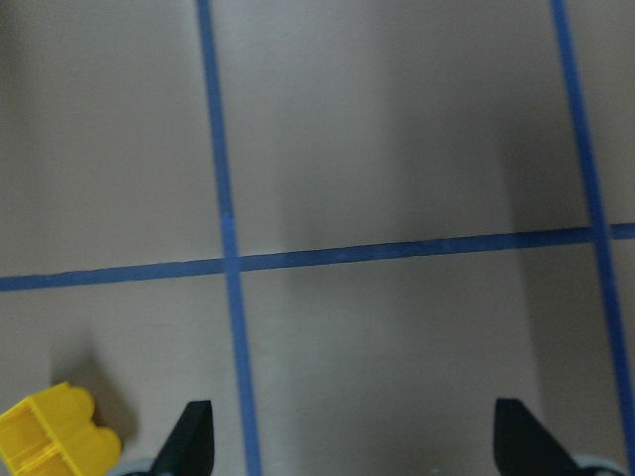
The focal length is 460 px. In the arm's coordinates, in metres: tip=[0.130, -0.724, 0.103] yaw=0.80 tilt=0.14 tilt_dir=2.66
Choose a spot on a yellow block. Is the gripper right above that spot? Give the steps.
Yellow block: at (50, 433)
Where the gripper would land: (348, 339)
Error right in the picture ≈ -0.173 m
Error up in the picture ≈ -0.050 m
Picture right, in the arm's axes = (cos(yaw), sin(yaw)) = (cos(0.80), sin(0.80)) = (0.697, 0.717)
Picture up, in the arm's axes = (-sin(yaw), cos(yaw)) = (-0.717, 0.697)
Move = error right · picture right + error up · picture up = -0.173 · (0.697, 0.717) + (-0.050) · (-0.717, 0.697) = (-0.085, -0.159) m
Goal = tip + move = (0.130, -0.724) + (-0.085, -0.159) = (0.045, -0.883) m
Length of the move = √((-0.085)² + (-0.159)²) = 0.180 m
Lined up (within 0.02 m)? 0.180 ≥ 0.02, so no
